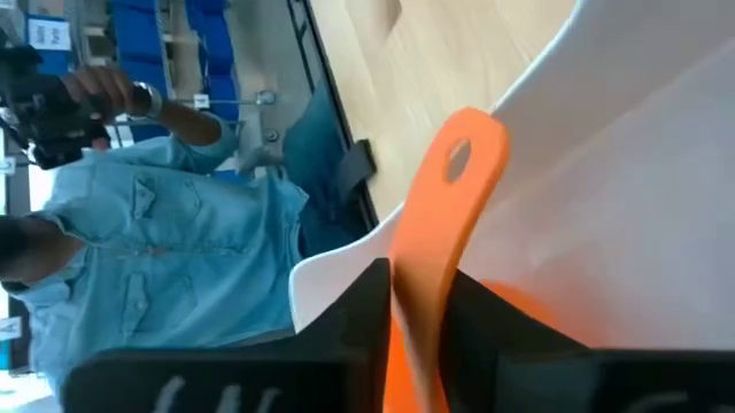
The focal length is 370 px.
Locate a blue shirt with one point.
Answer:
(172, 252)

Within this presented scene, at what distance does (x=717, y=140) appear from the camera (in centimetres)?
9.3

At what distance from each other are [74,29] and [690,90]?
11.403ft

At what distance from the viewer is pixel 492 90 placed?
15.5 centimetres

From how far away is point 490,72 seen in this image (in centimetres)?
15.4

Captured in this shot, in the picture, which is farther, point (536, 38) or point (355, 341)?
point (536, 38)

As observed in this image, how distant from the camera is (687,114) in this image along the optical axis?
0.098 meters

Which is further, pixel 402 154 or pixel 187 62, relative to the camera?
pixel 187 62

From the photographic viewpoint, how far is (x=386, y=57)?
0.219 metres

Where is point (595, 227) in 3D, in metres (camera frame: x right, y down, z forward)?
(0.076, 0.006, 0.124)

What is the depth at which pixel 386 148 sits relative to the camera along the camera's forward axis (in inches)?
9.17

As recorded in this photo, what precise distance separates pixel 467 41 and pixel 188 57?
130.97 inches

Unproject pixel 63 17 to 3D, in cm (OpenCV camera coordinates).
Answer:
(-210.5, -132.9, 254.8)

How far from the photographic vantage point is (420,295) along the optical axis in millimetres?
89

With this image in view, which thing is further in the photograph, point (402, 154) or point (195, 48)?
point (195, 48)

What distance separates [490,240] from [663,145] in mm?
74

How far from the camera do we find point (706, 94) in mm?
94

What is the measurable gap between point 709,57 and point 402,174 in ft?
0.473
